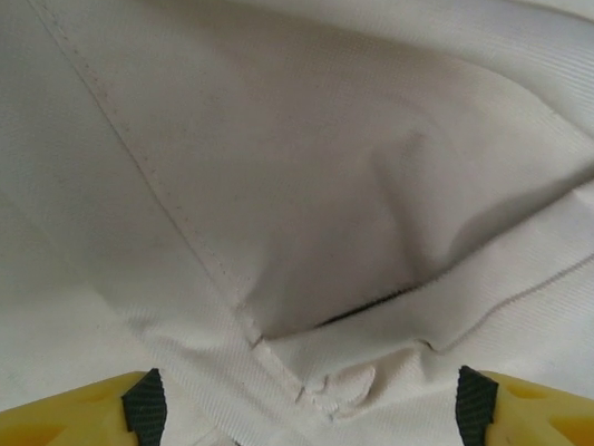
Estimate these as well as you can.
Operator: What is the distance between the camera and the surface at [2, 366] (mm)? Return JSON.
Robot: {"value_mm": 148}
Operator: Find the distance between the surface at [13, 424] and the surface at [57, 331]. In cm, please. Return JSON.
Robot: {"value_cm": 9.0}
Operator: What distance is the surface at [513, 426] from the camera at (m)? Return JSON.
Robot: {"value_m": 0.069}
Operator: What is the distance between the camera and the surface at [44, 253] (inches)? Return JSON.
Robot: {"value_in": 5.9}
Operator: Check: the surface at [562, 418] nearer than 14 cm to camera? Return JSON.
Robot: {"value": true}
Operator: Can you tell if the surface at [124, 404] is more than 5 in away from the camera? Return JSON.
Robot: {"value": false}
